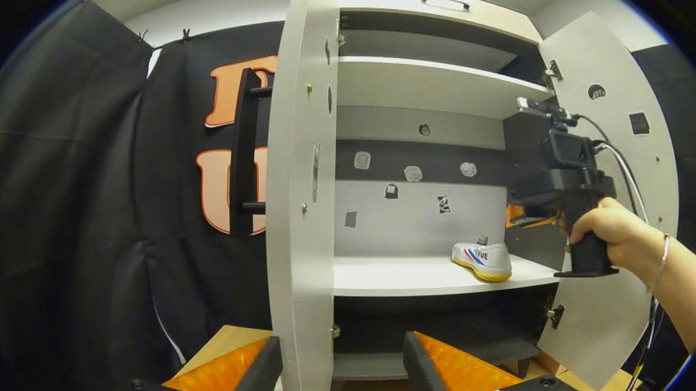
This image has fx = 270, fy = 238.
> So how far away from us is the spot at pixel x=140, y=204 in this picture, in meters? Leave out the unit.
0.762
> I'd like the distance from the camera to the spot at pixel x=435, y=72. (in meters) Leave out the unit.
0.458
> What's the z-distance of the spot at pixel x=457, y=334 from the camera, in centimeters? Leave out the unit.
48.3
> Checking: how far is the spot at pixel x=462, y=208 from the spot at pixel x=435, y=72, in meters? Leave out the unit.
0.430
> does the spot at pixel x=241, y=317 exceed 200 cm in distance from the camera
No
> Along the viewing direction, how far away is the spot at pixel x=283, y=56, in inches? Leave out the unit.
5.8
